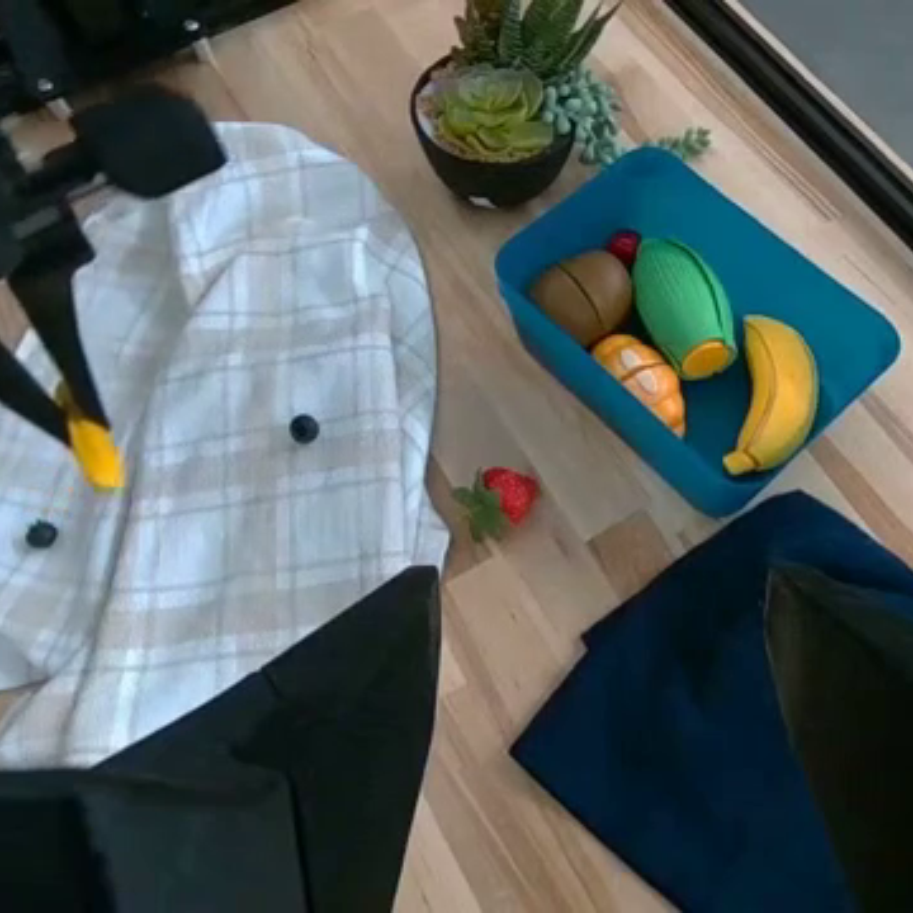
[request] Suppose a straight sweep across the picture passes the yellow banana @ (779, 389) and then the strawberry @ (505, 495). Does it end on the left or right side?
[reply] Left.
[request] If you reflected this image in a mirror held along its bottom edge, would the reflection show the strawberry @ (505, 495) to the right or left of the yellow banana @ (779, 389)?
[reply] Left.
